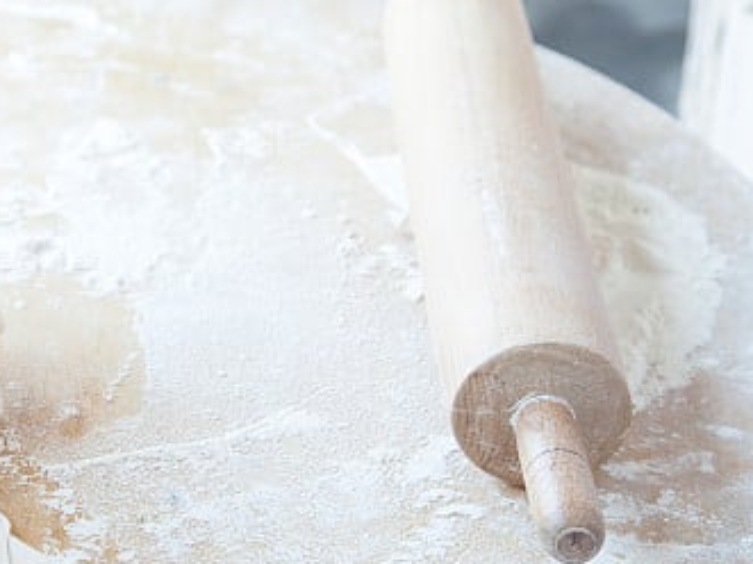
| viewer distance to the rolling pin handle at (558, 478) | 961 mm |
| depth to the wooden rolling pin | 1036 mm |
